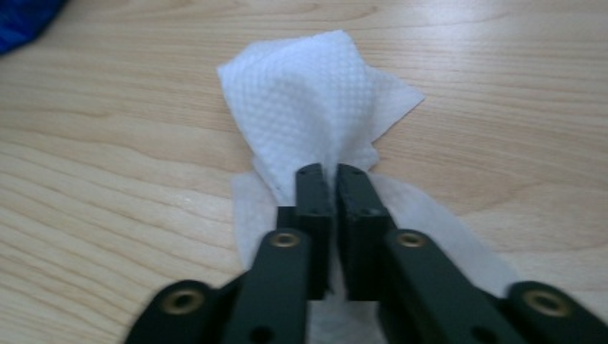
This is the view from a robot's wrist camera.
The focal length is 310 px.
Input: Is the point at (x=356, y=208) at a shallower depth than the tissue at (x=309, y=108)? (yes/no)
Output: yes
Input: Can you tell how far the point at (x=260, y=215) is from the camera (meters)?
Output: I'd estimate 0.098 meters.
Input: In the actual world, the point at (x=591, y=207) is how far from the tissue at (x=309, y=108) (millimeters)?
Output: ~100 millimeters
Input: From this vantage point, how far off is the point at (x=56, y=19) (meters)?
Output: 0.211 meters from the camera.
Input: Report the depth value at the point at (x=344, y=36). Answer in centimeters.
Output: 12.7 centimeters or so.
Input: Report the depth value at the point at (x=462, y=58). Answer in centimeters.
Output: 14.4 centimeters or so.
